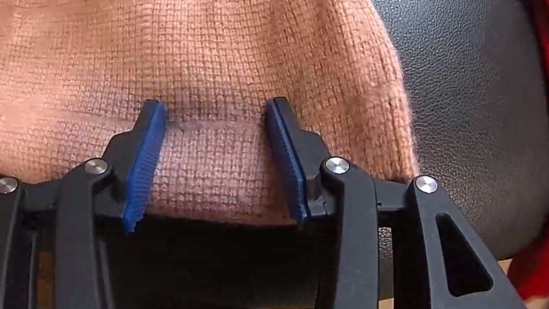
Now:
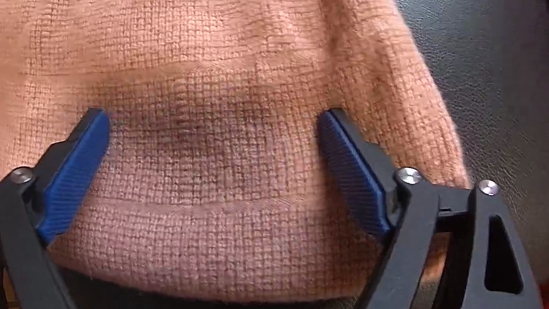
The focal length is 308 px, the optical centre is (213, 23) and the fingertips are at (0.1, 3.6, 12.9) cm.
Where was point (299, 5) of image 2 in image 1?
out of view
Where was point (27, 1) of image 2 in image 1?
out of view
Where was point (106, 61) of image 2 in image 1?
out of view
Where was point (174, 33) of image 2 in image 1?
out of view
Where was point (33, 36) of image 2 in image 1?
out of view
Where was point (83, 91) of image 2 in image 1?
[64, 19]
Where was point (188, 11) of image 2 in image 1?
out of view
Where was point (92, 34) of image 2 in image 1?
out of view
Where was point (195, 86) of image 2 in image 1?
[159, 11]
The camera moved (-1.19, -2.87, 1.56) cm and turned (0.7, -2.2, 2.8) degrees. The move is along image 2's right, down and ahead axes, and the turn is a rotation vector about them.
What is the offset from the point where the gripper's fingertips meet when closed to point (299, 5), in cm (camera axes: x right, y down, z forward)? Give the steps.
In image 1: out of view, so can't triangulate
Depth by eye ≈ 13.9 cm
Right of the camera = (x - centre x) · depth / focal length = (299 - 213) · 13.9 / 308 = 3.9 cm
Down from the camera = (y - centre y) · depth / focal length = (5 - 23) · 13.9 / 308 = -0.8 cm
From the fingertips = (right, down, depth) - fingertips = (3.9, -0.8, 13.9) - (0.1, 3.6, 12.9) = (3.8, -4.4, 1.0) cm
If I closed now, would that point be between the fingertips? no
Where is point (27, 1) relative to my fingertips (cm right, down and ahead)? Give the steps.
In image 1: out of view, so can't triangulate
Depth by eye ≈ 16.3 cm
Right of the camera ≈ -11.4 cm
Down from the camera ≈ -1.3 cm
From the fingertips = (right, down, depth) - fingertips = (-11.4, -1.3, 16.3) - (0.1, 3.6, 12.9) = (-11.5, -4.9, 3.4) cm
If I closed now, would that point be between the fingertips? no
